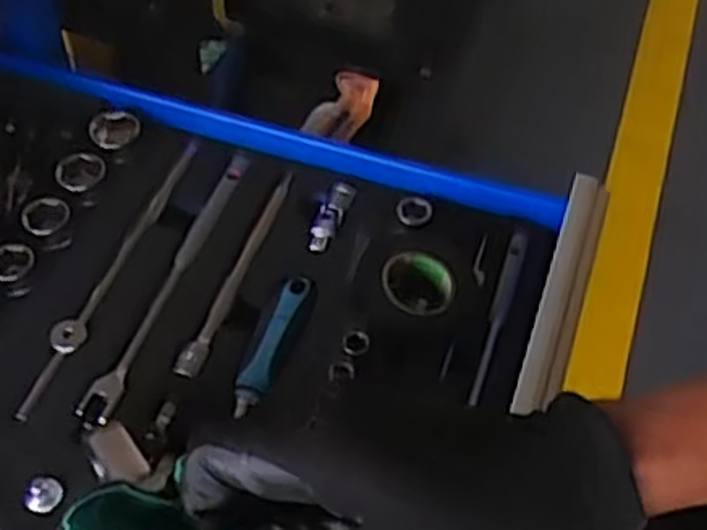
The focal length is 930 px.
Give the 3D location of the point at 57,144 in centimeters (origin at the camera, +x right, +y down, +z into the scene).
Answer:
(-17.9, -7.3, 56.8)

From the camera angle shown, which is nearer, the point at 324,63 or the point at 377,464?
the point at 377,464

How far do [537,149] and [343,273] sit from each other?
1.36 meters

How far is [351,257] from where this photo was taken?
496mm

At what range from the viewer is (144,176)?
54.7 centimetres

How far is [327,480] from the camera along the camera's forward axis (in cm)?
32.1

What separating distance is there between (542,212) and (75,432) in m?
0.27

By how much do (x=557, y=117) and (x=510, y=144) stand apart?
101mm

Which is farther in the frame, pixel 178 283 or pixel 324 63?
pixel 324 63

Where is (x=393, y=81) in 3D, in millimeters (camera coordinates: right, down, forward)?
(72, -326, 1652)

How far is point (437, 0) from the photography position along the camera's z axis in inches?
61.02

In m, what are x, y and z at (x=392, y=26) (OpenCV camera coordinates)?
(0.065, -0.401, 1.564)

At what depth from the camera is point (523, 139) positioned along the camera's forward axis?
176.0 cm

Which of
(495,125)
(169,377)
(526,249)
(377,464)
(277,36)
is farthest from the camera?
(495,125)

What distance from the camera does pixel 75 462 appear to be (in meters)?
0.44

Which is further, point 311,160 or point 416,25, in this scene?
point 416,25

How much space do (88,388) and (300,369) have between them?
104mm

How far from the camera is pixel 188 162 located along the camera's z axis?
54.4 cm

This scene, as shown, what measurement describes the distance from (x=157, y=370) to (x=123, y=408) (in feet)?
0.08

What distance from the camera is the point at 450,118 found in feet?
5.64

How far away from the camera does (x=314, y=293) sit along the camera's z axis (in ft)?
1.64

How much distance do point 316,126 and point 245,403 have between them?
1.10 meters

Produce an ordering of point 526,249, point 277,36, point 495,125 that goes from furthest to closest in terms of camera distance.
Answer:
point 495,125 > point 277,36 > point 526,249
